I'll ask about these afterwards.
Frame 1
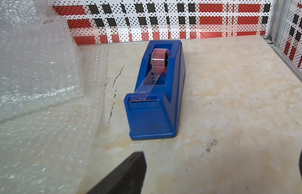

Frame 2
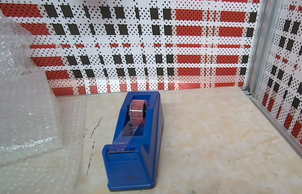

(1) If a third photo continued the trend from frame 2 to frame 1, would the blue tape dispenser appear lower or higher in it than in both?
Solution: higher
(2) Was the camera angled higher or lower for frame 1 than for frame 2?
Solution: lower
